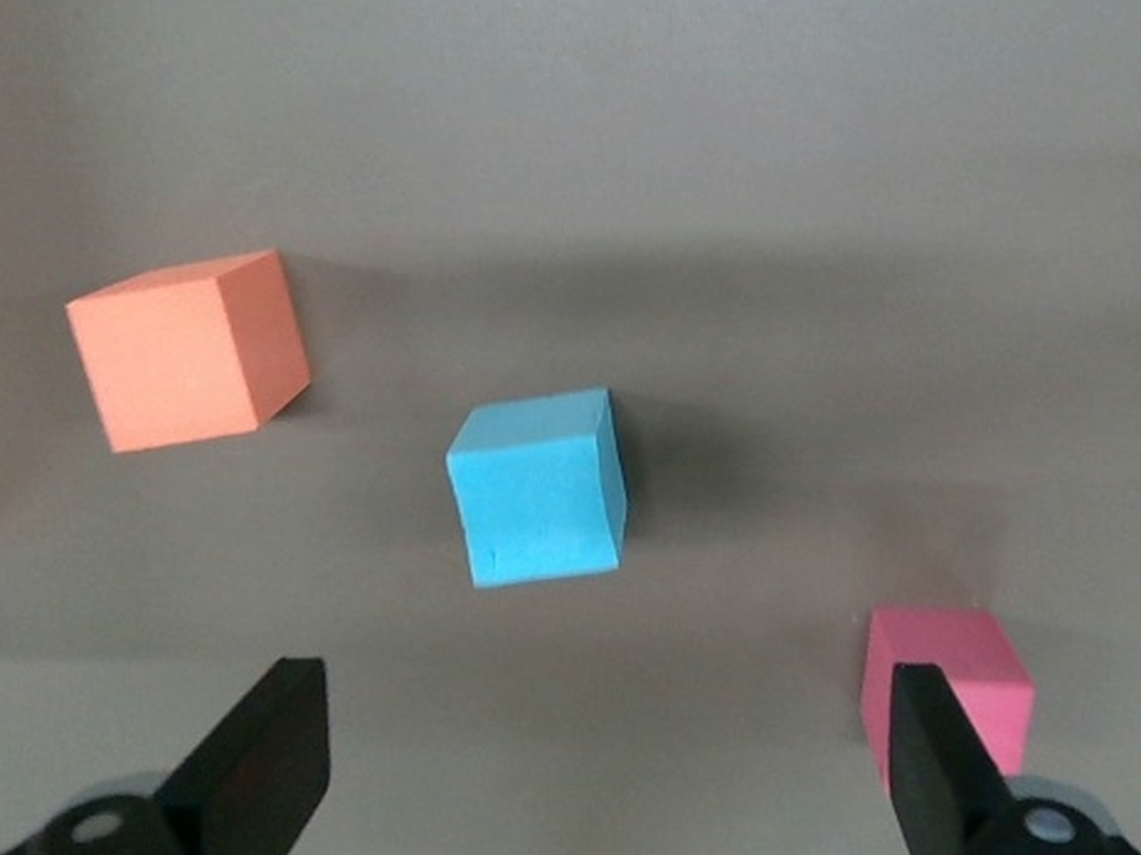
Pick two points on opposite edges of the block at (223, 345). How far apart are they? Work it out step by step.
Real size: about 8.2 cm
Edge pixels: (90, 380), (297, 326)
Apparent size = sqrt((297 - 90)^2 + (380 - 326)^2) = 214 px
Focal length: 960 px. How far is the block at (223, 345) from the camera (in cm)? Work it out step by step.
Distance from the camera = focal length * real size / apparent size = 960 * 8.2 / 214 = 36.8 cm
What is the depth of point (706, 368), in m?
0.430
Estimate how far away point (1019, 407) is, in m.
0.435
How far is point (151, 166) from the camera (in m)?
0.406
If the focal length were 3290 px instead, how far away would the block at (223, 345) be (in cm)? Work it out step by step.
Distance from the camera = focal length * real size / apparent size = 3290 * 8.2 / 214 = 126.1 cm
